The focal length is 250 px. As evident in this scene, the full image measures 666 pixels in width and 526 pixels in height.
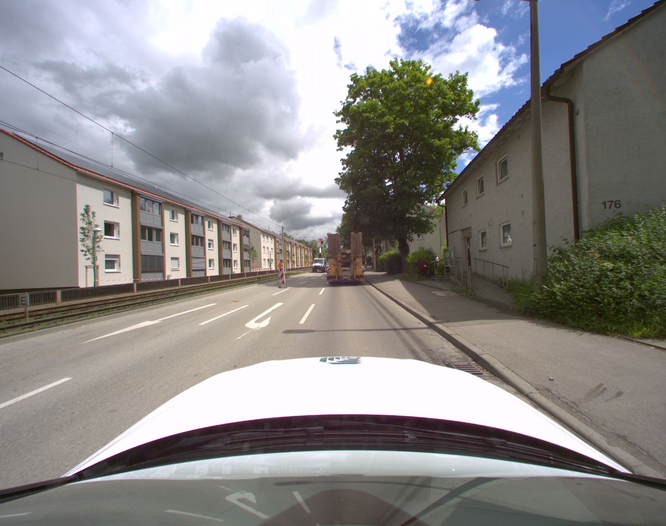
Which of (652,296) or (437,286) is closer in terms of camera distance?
(652,296)

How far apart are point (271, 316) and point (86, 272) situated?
19.4 m

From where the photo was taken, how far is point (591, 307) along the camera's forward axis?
4.66 meters

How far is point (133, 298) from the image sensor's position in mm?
14679

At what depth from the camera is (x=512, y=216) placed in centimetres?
995

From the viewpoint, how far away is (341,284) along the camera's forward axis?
59.4ft

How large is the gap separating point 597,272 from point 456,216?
13083mm

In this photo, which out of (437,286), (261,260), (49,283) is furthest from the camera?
(261,260)

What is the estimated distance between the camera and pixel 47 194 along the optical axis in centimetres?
1826

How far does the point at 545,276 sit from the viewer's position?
5.69 meters

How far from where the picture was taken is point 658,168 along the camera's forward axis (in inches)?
238

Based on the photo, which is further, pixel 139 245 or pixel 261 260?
pixel 261 260

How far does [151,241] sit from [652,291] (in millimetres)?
31463

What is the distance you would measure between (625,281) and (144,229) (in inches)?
1249

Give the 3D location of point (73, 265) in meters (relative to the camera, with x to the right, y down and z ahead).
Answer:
(-18.21, 0.18, 18.06)

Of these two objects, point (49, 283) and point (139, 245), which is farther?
point (139, 245)

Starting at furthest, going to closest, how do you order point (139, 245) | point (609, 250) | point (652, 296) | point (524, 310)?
point (139, 245)
point (524, 310)
point (609, 250)
point (652, 296)

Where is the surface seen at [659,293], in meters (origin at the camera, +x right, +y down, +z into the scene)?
(5.46, 0.51, 4.14)

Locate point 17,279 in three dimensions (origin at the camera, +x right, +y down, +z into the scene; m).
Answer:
(-22.50, 1.14, 18.45)

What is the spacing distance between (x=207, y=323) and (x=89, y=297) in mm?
11304

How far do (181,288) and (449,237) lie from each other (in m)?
20.3

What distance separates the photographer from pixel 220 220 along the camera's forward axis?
36.6 m

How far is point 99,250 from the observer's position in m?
17.2
